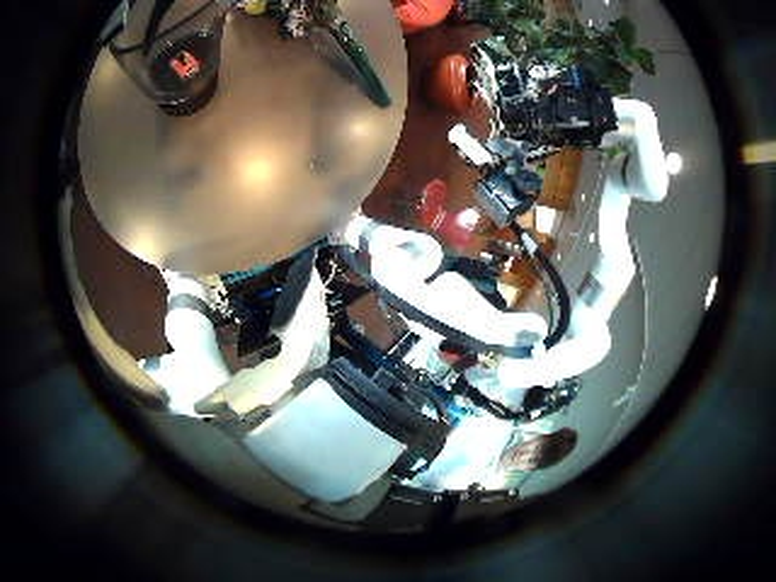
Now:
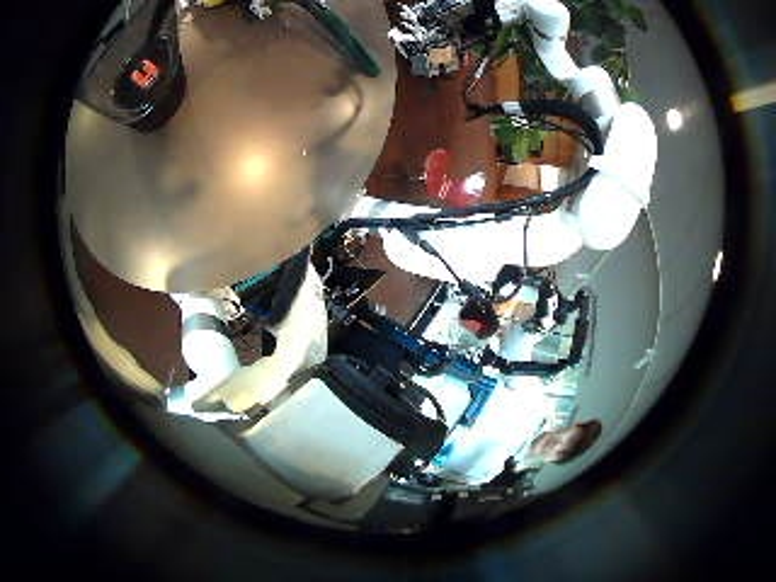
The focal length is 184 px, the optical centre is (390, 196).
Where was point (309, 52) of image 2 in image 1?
[331, 76]
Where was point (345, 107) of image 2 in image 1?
[355, 131]
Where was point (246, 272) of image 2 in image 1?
[245, 265]
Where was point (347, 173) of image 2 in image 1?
[348, 191]
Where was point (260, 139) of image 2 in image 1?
[276, 146]
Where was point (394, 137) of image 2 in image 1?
[394, 161]
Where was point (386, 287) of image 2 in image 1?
[368, 308]
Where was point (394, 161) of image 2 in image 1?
[393, 185]
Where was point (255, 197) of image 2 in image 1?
[265, 196]
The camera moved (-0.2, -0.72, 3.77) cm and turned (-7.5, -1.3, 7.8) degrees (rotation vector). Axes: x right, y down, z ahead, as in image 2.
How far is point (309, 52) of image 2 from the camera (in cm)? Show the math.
Same point in image 1: (331, 76)
Lens distortion: too large to triangulate
Estimated depth: about 29.1 cm
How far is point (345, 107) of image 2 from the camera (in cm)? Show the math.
Same point in image 1: (355, 131)
Lens distortion: small
Without the rotation = (355, 131) rotated by (7.5, 1.3, -7.8) degrees = (347, 108)
Shift in x = 347 - 345 = 2 px, too small to triangulate
Estimated depth: about 39.0 cm
